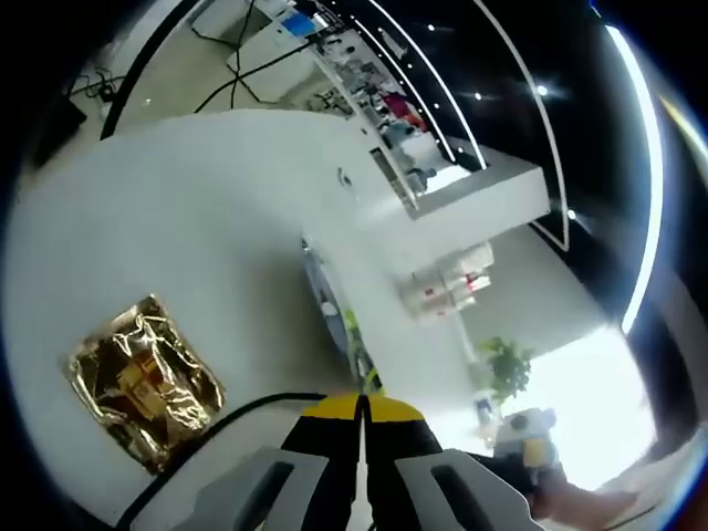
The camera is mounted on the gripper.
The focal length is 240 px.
1. Distance from the spot at pixel <449, 211> to the white table at <210, 232>? Give it in millimetres. Roughly is fine. Number only.
2779
2. The spot at pixel <522, 342> or the white table at <210, 232>: which one is farther away from the camera?
spot at pixel <522, 342>
3. Of the skincare bottles at <450, 285> and the spot at pixel <220, 443>, which is a longer way from the camera?
skincare bottles at <450, 285>
